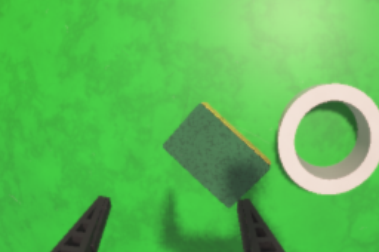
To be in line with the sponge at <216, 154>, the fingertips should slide 3.6 centimeters to the right.
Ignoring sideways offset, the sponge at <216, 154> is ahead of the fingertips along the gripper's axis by 13.6 centimeters.
